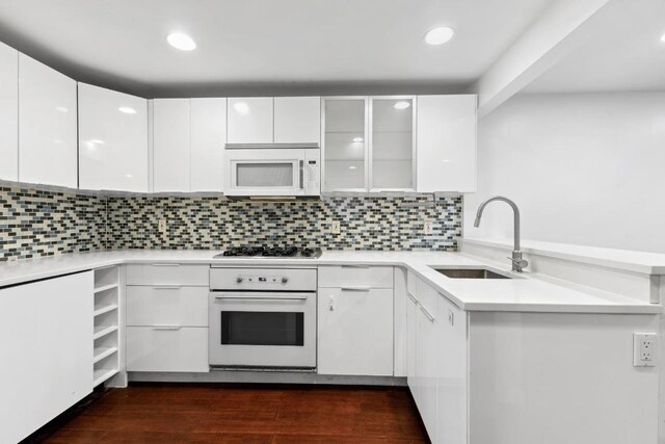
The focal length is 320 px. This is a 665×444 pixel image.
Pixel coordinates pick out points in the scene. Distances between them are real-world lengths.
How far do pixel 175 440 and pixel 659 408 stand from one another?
2123 mm

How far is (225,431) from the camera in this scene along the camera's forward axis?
6.01 ft

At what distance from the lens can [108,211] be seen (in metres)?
2.93

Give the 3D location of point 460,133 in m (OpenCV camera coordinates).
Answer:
(1.01, -0.69, 2.54)

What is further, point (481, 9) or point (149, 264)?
point (149, 264)

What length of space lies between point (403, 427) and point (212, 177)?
2190 millimetres

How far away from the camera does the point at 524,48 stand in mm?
1929

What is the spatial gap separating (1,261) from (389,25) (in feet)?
9.23

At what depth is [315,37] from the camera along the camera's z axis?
1979 mm

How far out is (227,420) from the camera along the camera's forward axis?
193 cm

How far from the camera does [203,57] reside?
7.30ft

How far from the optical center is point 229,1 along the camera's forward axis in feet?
5.43

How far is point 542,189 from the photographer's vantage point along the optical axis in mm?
2859

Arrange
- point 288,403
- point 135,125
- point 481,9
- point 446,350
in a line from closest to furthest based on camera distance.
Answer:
point 446,350, point 481,9, point 288,403, point 135,125

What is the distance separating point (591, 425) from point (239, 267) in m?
1.99

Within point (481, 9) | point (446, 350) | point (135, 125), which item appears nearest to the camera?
point (446, 350)

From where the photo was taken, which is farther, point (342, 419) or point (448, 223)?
point (448, 223)

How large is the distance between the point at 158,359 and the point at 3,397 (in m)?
0.88

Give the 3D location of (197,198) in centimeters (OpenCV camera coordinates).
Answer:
(-121, -21, 290)

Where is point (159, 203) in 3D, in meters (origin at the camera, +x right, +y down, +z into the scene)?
(-1.56, -0.17, 2.92)

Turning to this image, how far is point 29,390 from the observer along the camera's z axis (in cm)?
161

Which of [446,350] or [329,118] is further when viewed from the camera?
[329,118]

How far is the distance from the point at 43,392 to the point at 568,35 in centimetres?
318
